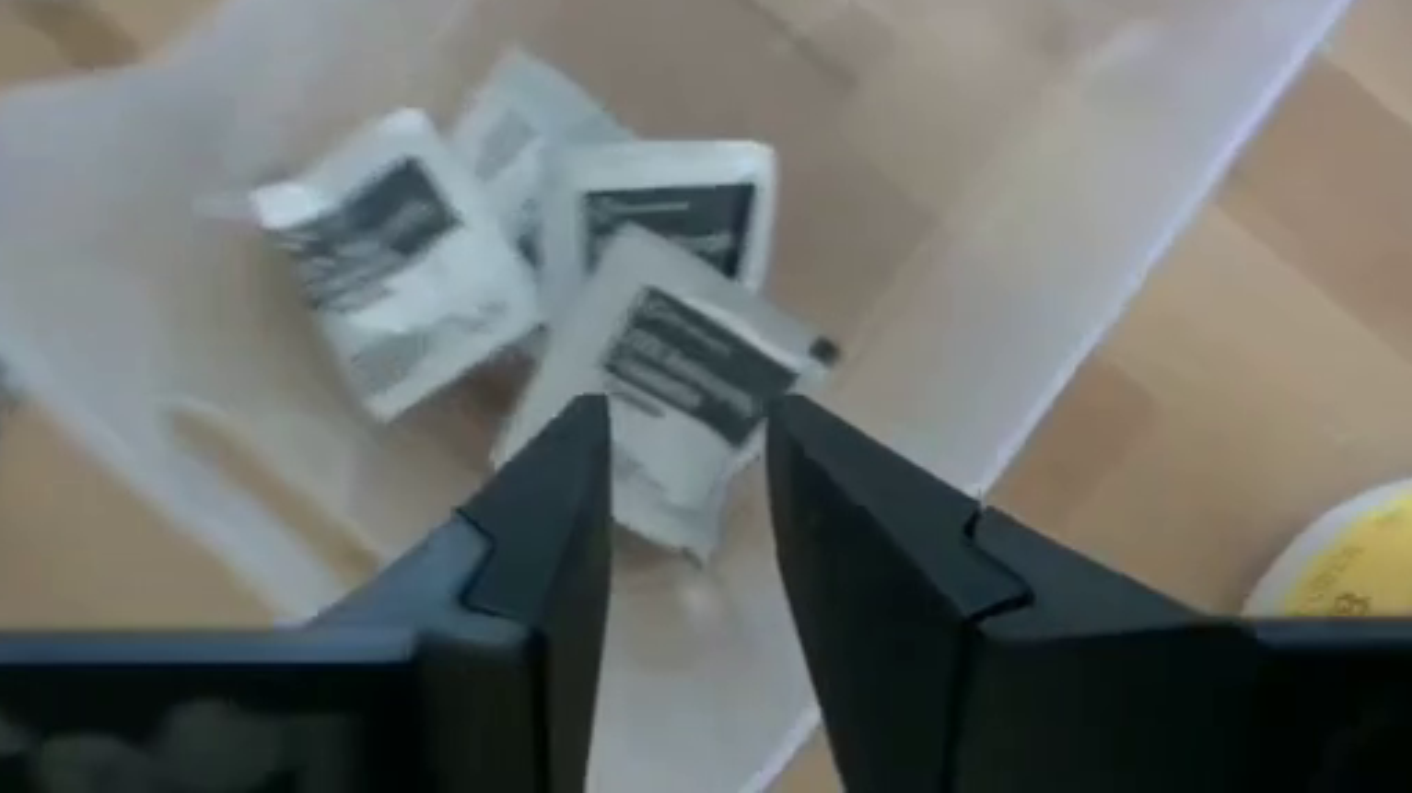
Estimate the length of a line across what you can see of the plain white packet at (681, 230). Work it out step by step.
Physical span ≈ 4.7 cm
Edges: (542, 230), (772, 230)
Span in the image = 772 - 542 = 230 px
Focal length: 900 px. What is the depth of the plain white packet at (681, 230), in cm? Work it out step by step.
Distance = focal length · physical span / span in the image = 900 · 4.7 / 230 = 18.4 cm
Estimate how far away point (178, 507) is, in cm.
19.5
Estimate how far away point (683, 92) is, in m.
0.20
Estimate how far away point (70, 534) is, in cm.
19.5
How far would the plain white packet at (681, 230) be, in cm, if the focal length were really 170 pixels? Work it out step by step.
Distance = focal length · physical span / span in the image = 170 · 4.7 / 230 = 3.5 cm
